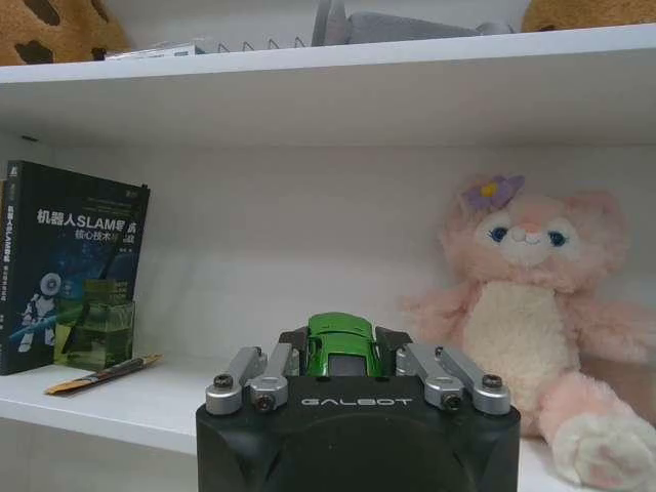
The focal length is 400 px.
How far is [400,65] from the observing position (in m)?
0.32

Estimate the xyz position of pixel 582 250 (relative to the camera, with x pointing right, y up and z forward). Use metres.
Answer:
(0.265, -0.002, 0.407)

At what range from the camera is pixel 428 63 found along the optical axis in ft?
1.05

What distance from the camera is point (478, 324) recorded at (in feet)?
1.36

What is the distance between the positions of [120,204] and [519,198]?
541 mm

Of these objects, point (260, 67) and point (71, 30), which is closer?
point (260, 67)

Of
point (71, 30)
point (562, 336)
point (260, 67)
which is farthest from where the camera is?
point (71, 30)

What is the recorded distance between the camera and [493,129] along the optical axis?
46.2 cm

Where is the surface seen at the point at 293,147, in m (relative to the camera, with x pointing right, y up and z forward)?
(-0.044, 0.148, 0.585)

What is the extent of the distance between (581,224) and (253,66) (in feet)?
1.20

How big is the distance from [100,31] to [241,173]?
11.33 inches

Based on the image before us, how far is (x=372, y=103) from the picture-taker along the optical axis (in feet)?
1.34

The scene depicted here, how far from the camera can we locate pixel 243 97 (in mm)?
411

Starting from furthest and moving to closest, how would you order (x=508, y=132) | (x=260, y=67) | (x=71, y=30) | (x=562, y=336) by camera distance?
(x=71, y=30)
(x=508, y=132)
(x=562, y=336)
(x=260, y=67)

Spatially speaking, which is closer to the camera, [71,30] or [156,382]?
[156,382]

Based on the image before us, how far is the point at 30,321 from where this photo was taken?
19.40 inches

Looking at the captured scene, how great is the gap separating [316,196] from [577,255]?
0.33 metres

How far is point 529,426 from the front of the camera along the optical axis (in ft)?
1.22

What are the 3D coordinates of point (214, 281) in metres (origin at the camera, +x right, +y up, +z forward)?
(-0.166, -0.050, 0.612)

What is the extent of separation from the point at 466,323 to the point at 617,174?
27.8cm

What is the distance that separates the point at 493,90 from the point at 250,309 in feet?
1.39

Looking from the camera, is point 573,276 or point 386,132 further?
point 386,132

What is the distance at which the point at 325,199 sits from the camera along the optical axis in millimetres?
574
